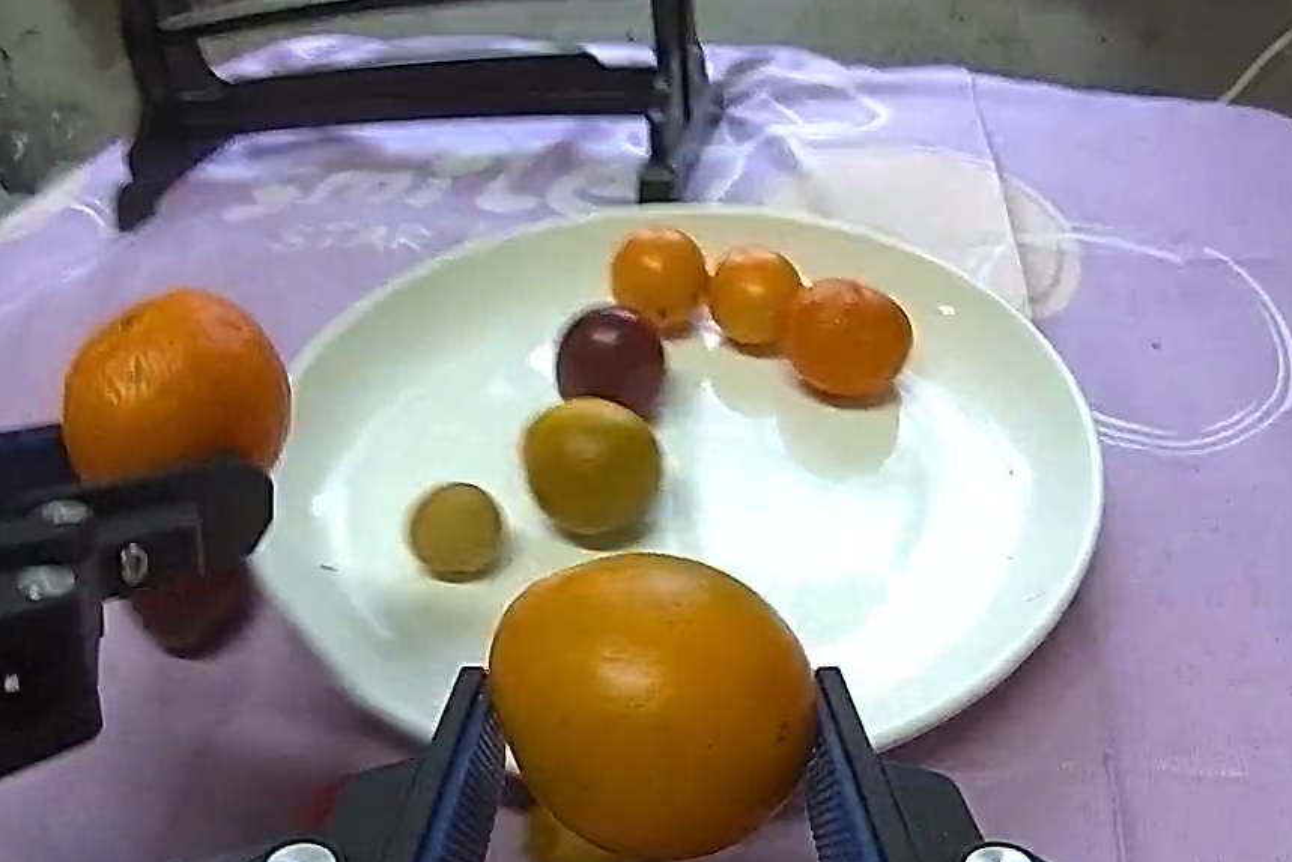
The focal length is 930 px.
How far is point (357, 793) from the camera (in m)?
0.090
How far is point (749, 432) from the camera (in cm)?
30.4
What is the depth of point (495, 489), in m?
0.292
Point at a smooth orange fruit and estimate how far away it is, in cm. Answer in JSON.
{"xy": [652, 694], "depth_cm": 9.7}
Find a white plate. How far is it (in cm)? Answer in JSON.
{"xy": [919, 537], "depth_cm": 26.3}
